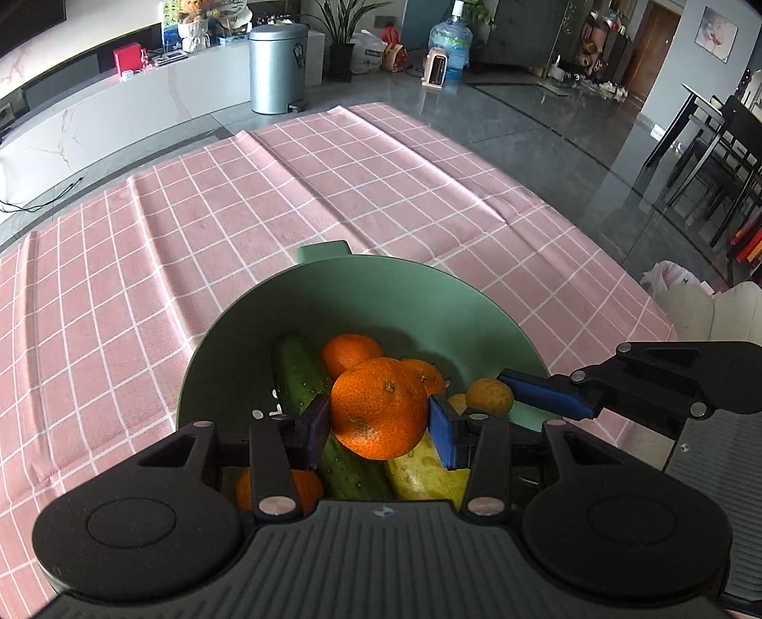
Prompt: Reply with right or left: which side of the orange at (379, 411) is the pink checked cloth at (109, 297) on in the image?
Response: left

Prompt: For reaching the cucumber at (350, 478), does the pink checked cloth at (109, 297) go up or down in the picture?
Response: down

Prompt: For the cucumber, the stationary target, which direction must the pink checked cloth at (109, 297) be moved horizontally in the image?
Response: right

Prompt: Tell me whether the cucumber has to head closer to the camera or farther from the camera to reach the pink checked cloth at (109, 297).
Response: farther

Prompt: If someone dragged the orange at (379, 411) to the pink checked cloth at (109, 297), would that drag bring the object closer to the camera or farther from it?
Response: farther

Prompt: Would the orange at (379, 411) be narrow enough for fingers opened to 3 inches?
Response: Yes.

